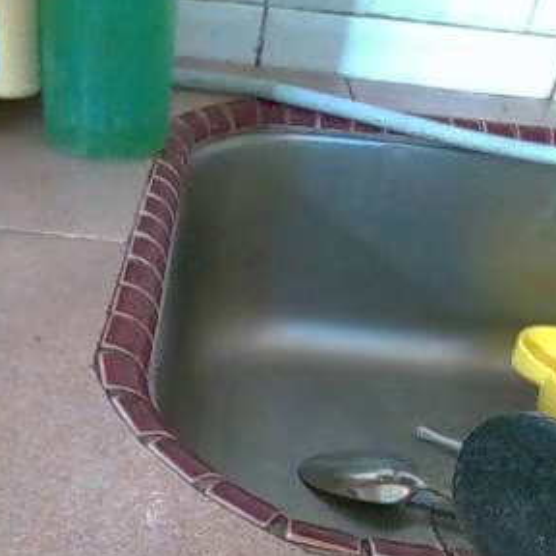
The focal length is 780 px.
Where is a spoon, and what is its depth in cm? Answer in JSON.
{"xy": [350, 473], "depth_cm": 42.9}
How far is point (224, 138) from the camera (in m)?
0.419
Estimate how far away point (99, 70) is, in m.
0.329
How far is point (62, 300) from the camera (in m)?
0.258
